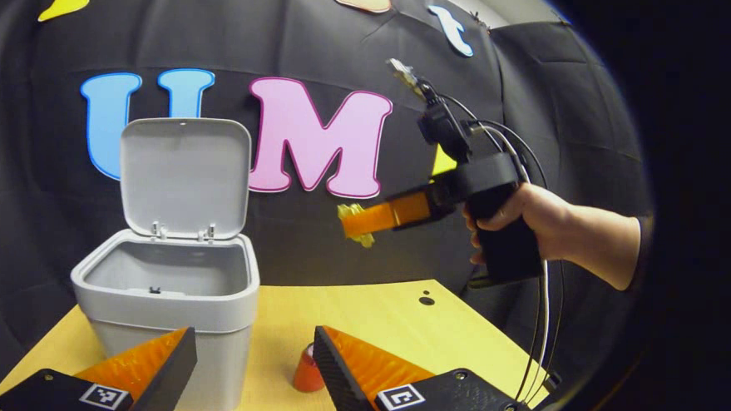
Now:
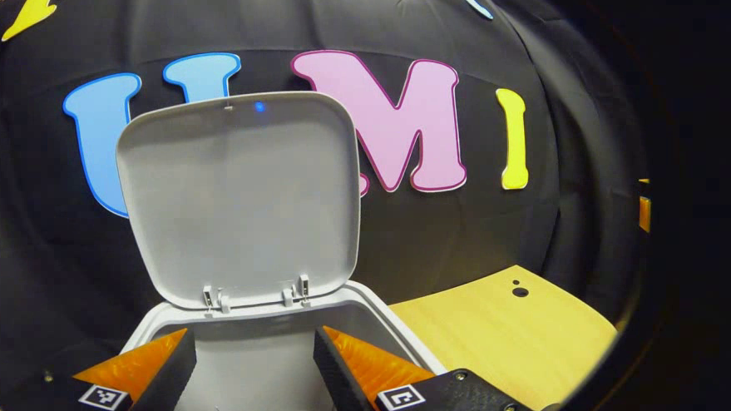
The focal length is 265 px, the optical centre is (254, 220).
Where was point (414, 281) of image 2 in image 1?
[328, 270]
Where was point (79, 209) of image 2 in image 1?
[75, 168]
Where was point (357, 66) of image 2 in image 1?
[300, 92]
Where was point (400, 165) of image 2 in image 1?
[318, 172]
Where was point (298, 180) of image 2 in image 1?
[214, 169]
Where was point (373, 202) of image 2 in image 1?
[293, 196]
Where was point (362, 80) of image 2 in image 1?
[301, 104]
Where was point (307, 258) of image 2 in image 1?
[217, 216]
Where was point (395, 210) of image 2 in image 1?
[311, 205]
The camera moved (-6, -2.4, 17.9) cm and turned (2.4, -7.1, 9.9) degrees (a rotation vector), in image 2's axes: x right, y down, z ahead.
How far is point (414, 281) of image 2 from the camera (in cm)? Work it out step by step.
Match in image 1: (328, 270)
Lens distortion: too large to triangulate
Depth by eye ≈ 52.6 cm
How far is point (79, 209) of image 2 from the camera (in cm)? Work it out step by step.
Match in image 1: (75, 168)
Lens distortion: too large to triangulate
Depth by eye ≈ 46.3 cm
